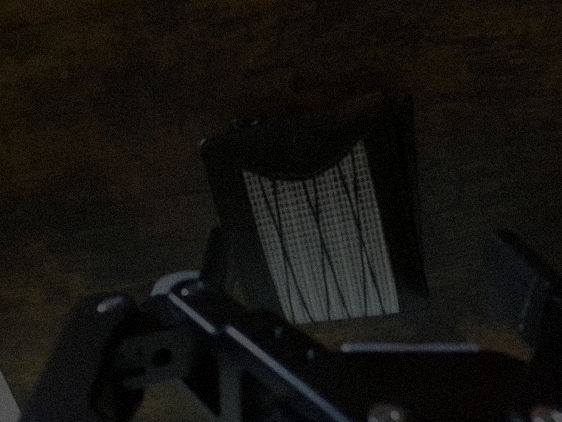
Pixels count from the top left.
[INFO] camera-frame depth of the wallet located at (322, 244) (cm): 22.2
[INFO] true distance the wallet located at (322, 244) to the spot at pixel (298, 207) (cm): 2.2
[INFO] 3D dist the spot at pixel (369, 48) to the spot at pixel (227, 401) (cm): 17.2
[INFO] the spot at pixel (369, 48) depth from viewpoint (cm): 21.5
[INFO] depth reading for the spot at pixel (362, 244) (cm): 22.1
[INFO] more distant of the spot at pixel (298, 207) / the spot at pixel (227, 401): spot at pixel (298, 207)
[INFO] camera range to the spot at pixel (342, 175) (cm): 21.1
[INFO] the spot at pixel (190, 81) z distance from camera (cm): 23.2
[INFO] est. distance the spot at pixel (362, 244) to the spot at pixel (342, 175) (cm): 3.5
